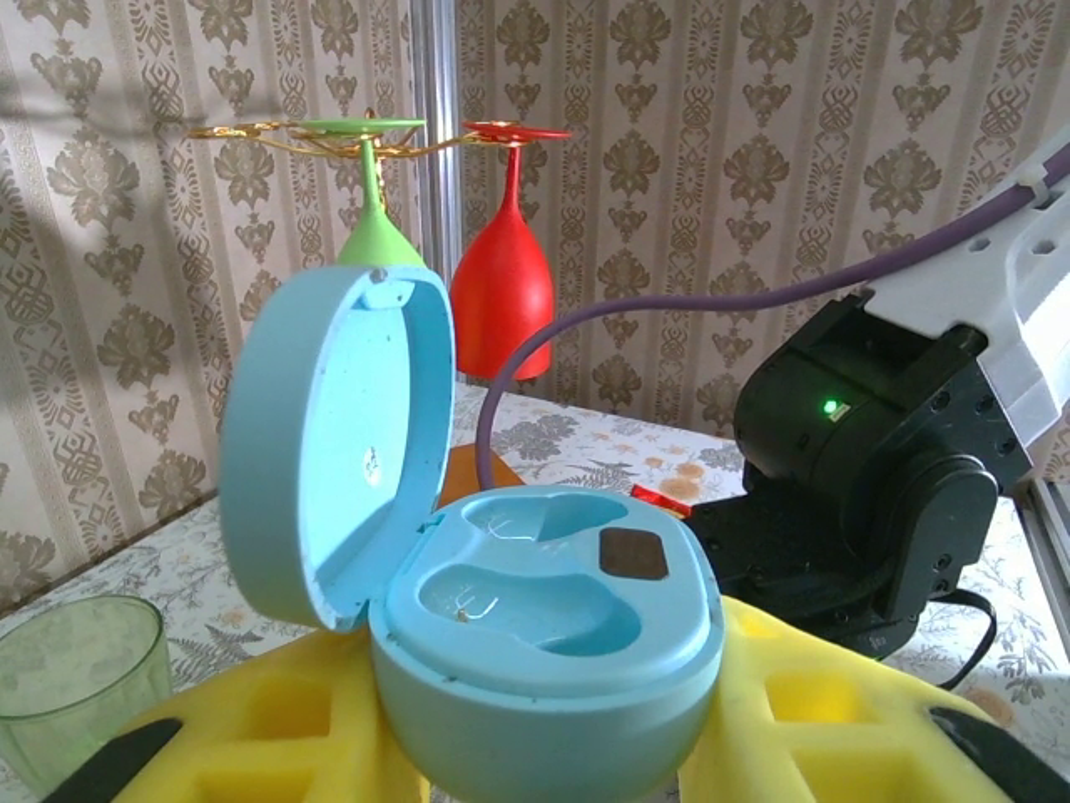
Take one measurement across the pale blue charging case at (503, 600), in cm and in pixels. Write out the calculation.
Real span ≈ 5.8 cm
Endpoints: (247, 342), (672, 770)
Span in pixels = √((672 - 247)² + (770 - 342)²) = 603 px
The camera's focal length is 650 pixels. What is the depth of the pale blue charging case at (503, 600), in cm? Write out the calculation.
Distance from the camera = focal length · real span / span in pixels = 650 · 5.8 / 603 = 6.3 cm
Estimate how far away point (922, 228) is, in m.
0.647
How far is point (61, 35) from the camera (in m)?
0.455
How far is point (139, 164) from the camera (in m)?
0.520
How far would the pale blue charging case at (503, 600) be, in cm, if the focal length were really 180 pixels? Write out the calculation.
Distance from the camera = focal length · real span / span in pixels = 180 · 5.8 / 603 = 1.7 cm
